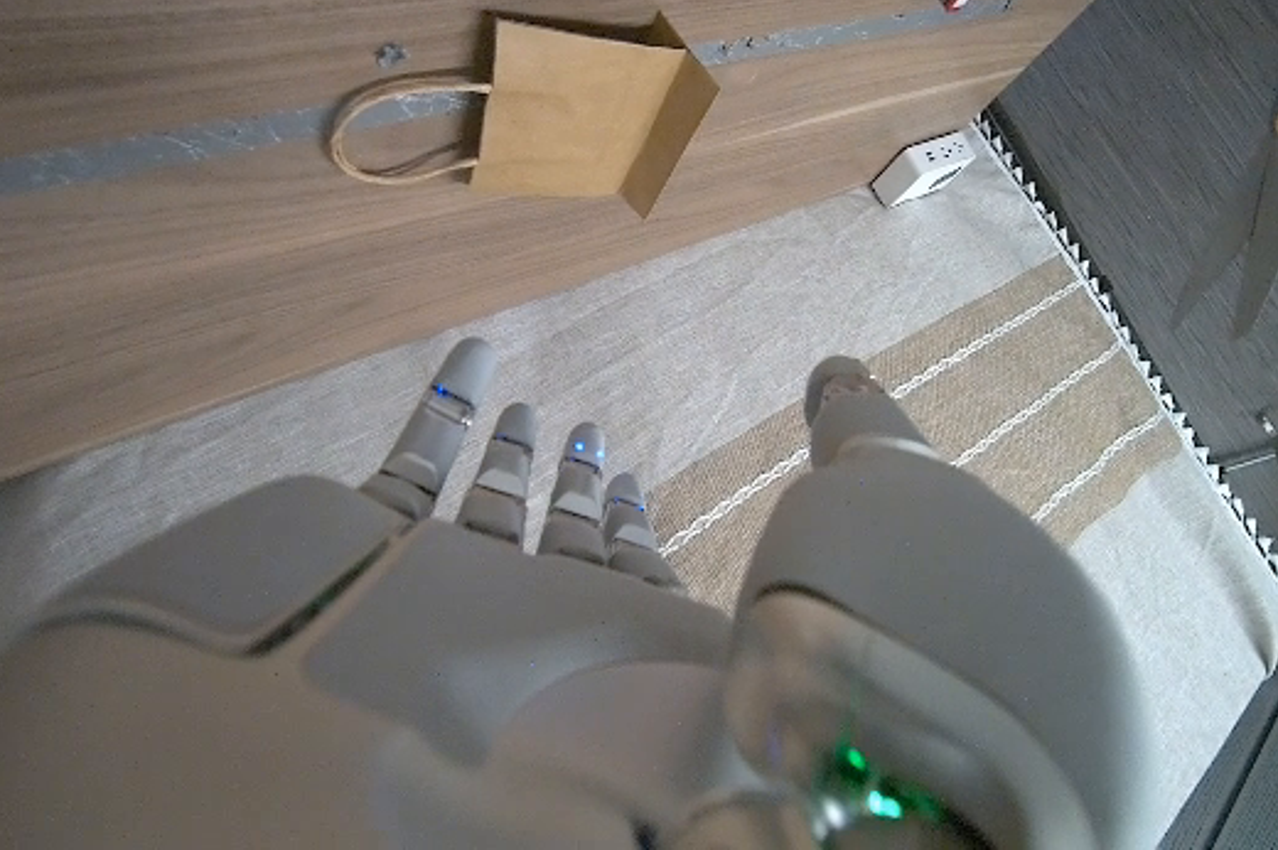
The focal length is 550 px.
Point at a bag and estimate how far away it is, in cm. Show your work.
Pixel: (600, 99)
Opposite edges: (377, 81), (699, 122)
Size in pixels = √((699 - 377)² + (122 - 81)²) = 325 px
True size ≈ 18.9 cm
Distance from the camera = focal length · true size / size in pixels = 550 · 18.9 / 325 = 32.0 cm
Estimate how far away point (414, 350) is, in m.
0.526
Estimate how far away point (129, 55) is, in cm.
21.8
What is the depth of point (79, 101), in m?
0.223
